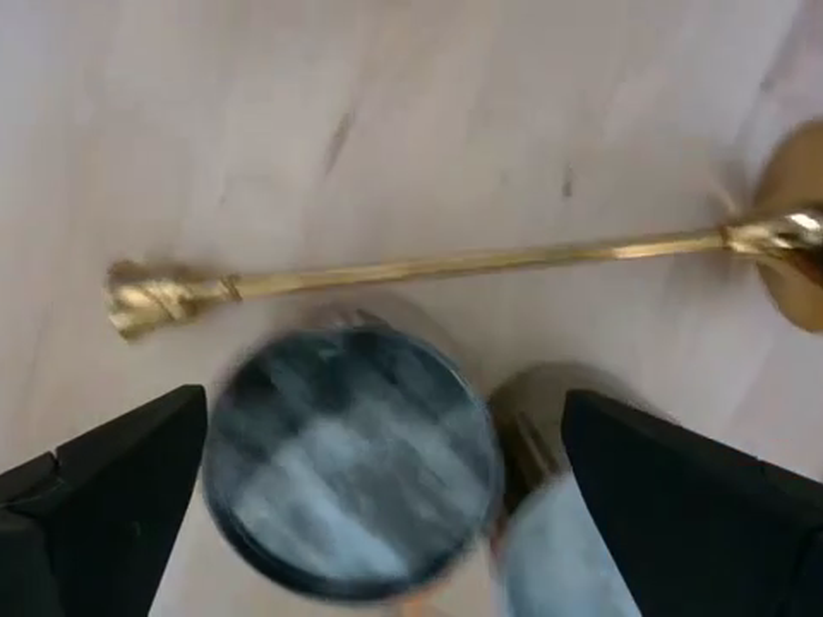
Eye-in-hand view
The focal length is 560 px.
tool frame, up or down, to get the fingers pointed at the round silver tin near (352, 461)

Down

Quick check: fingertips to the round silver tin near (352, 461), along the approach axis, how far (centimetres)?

2.7 cm

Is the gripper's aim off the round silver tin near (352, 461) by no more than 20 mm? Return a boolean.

False

